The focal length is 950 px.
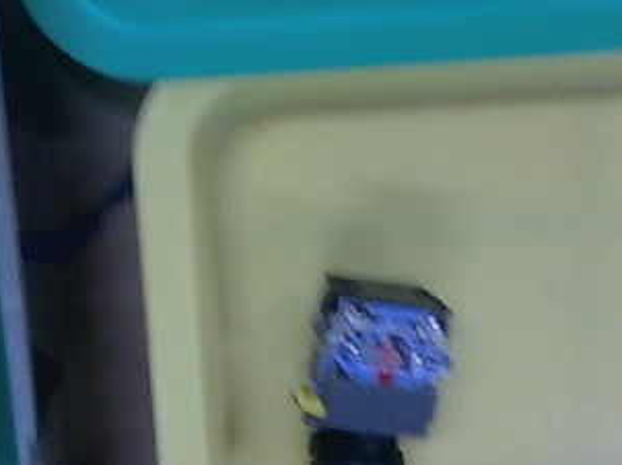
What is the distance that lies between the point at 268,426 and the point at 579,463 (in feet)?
0.34

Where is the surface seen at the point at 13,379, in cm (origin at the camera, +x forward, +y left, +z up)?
(21.8, 7.0, -3.5)

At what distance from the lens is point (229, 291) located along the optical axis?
293 mm

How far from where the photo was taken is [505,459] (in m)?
0.32

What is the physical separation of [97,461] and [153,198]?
9.8cm

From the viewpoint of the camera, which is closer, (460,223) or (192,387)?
(192,387)

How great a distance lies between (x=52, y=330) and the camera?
0.29 meters

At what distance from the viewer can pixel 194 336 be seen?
0.881 feet

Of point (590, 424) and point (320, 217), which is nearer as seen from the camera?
point (320, 217)

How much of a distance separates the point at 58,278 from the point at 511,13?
15.1 centimetres

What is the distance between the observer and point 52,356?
0.29 metres

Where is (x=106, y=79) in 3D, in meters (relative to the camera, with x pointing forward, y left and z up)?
(0.273, 0.060, 0.045)

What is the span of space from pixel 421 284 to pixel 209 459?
84mm

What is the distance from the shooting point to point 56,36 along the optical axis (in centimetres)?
23.7

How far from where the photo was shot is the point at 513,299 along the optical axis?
1.010 ft

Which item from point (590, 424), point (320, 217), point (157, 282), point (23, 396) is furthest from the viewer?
point (590, 424)

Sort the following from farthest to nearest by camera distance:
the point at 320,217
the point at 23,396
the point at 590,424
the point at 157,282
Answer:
the point at 590,424
the point at 320,217
the point at 157,282
the point at 23,396

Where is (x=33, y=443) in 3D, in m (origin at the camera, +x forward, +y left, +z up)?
(0.228, 0.067, -0.052)

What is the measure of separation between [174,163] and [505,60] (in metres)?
0.09

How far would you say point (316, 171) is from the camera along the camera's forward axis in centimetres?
28.8

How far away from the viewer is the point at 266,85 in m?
0.26

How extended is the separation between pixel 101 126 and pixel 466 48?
0.11 meters

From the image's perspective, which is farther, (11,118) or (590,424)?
(590,424)
